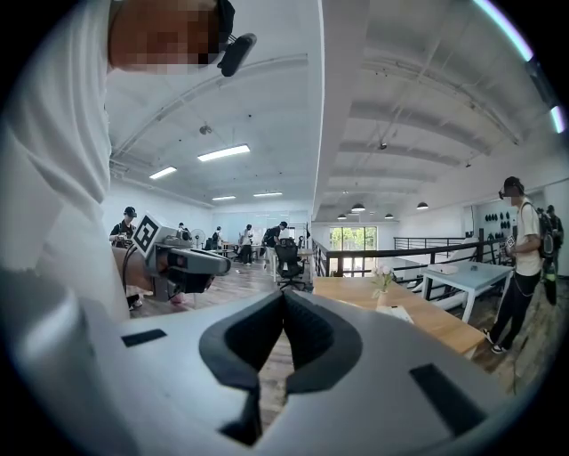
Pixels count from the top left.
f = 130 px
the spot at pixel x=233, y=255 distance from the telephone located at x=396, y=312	6.32 m
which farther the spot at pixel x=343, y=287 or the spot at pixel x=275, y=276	the spot at pixel x=275, y=276
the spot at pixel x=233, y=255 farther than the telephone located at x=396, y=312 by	5.49 m
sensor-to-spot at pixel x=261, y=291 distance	2.68 m
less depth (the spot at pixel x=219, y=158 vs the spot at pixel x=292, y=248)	the spot at pixel x=292, y=248
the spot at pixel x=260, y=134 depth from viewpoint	2.93 m
